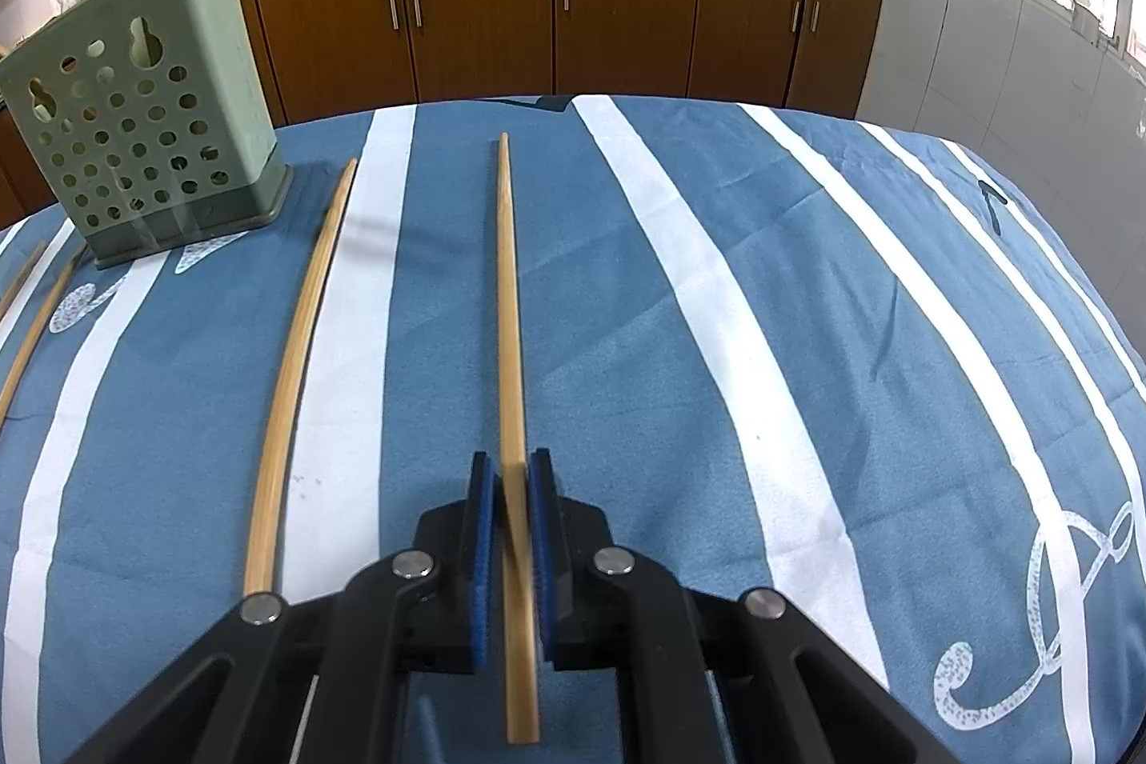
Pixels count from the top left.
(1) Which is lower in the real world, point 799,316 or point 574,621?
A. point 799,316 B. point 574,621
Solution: A
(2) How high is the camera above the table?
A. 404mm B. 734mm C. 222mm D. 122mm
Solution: D
